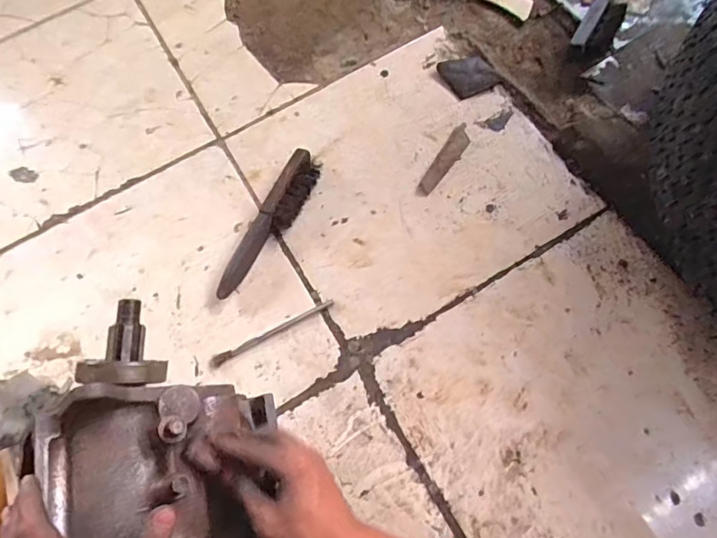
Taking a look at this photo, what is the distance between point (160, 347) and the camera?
2.094ft

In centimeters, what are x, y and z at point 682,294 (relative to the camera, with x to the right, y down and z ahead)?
(39.7, 3.1, 59.3)

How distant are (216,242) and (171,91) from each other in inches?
11.26

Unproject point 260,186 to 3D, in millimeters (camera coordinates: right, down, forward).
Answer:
(-140, -117, 717)

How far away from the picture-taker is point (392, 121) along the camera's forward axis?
2.419 feet

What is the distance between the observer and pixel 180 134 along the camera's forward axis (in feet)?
2.512

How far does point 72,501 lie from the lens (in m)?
0.382

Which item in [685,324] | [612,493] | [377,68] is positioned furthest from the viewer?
[377,68]

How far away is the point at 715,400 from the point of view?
55.5 centimetres

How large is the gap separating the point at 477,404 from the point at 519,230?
0.235 metres

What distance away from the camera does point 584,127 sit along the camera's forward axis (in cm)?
67.1

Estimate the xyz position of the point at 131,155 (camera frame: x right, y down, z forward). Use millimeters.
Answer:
(-341, -171, 760)

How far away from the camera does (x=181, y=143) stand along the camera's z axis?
76.0 cm

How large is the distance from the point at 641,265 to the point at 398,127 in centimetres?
38.3

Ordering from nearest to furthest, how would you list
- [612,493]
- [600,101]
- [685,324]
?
[612,493], [685,324], [600,101]

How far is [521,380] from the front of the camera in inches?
22.94

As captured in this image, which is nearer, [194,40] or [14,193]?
[14,193]

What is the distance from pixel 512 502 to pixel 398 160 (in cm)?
46.2

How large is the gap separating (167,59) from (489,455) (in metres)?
0.769

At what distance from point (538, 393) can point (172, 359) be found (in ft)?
1.468

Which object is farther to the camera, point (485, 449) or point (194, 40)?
point (194, 40)

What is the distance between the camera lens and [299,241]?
0.679 meters
